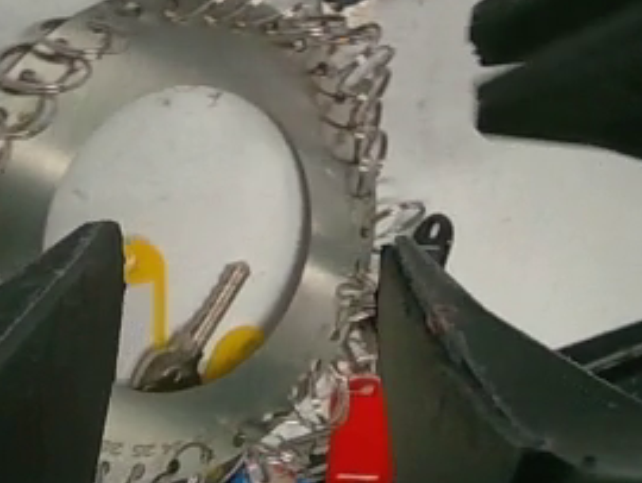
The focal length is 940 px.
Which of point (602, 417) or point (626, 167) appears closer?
point (602, 417)

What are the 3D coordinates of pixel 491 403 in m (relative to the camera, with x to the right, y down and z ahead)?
(0.015, 0.014, 0.083)

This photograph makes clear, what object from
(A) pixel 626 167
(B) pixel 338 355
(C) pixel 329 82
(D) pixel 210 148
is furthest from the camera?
(A) pixel 626 167

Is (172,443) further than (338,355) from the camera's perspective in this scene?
No

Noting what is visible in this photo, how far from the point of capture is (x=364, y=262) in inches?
12.13

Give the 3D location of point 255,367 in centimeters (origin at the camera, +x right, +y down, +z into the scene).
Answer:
(-2.0, 3.8, 29.2)

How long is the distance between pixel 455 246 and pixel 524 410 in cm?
26.0

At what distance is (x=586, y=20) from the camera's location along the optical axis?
188mm

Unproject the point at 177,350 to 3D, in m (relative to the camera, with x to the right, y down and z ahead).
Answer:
(-0.042, 0.031, 0.273)

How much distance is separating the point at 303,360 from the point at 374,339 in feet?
0.096

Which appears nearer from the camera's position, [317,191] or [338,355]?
[317,191]

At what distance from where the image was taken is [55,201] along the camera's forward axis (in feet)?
0.776

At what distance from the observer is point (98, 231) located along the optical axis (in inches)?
5.52

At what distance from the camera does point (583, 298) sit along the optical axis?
399 millimetres

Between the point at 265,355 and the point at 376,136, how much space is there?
77 mm

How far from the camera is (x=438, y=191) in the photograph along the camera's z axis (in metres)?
0.326

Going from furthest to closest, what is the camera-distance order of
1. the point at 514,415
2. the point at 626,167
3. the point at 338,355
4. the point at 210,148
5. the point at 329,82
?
the point at 626,167 → the point at 338,355 → the point at 329,82 → the point at 210,148 → the point at 514,415

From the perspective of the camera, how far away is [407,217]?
1.046 feet

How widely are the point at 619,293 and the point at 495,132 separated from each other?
0.788 feet

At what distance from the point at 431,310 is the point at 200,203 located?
0.540 ft

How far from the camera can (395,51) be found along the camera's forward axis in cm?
29.7

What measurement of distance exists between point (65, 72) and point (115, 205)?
3.9cm

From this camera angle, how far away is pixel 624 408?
0.084 metres
